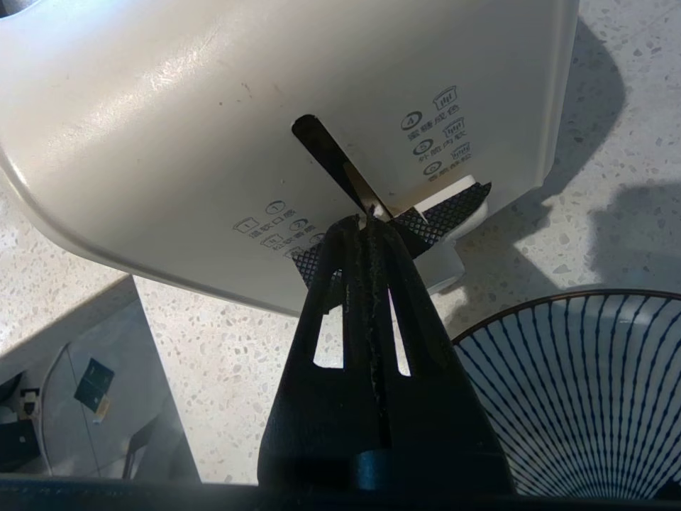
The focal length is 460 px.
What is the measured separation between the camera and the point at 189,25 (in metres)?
0.077

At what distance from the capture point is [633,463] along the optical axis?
0.597ft

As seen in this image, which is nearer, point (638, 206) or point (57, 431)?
point (638, 206)

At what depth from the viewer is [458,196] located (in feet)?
0.423

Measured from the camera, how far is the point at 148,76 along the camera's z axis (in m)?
0.079

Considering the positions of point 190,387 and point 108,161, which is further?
point 190,387

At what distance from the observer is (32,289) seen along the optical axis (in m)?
0.297

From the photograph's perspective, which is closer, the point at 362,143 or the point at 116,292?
the point at 362,143

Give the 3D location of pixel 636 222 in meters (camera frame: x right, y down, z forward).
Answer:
(0.122, -0.014, 0.193)

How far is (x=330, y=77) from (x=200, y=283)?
66 mm

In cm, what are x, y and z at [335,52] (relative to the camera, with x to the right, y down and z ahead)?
(-0.1, -3.5, 7.8)

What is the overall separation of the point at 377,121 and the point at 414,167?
0.023 metres

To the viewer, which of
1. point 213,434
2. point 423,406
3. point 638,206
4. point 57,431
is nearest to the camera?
point 423,406

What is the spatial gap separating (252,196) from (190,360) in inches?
7.25

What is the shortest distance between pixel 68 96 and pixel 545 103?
0.360ft

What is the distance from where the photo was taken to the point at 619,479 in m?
0.184

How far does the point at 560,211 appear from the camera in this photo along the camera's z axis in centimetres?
20.3

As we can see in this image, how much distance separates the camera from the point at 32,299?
0.968 ft

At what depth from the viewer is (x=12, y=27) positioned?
0.090 metres

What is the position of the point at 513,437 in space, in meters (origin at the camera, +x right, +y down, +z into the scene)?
(0.073, 0.076, 0.194)

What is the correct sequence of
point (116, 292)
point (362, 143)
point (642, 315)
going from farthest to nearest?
1. point (116, 292)
2. point (642, 315)
3. point (362, 143)

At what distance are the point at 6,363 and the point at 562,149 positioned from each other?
14.45 inches

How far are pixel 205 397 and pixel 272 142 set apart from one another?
0.198 metres
